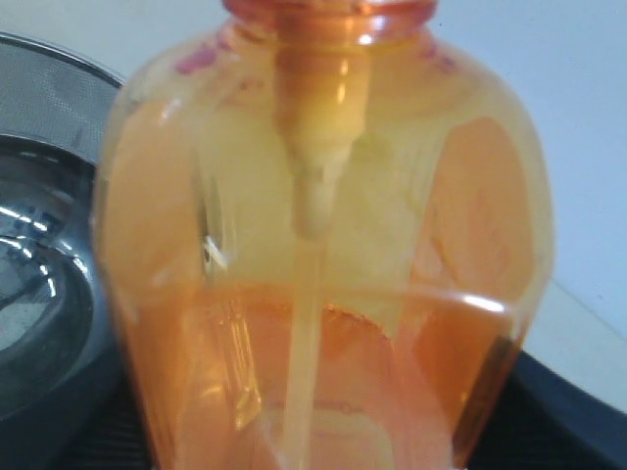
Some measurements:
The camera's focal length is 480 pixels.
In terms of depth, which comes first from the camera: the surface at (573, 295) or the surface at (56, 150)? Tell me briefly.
Going with the surface at (56, 150).
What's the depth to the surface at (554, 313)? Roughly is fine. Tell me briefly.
About 40 cm.
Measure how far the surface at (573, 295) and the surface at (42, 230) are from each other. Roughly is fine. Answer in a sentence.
It comes to 41 cm.
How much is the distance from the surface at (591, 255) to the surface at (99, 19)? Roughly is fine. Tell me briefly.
About 47 cm.
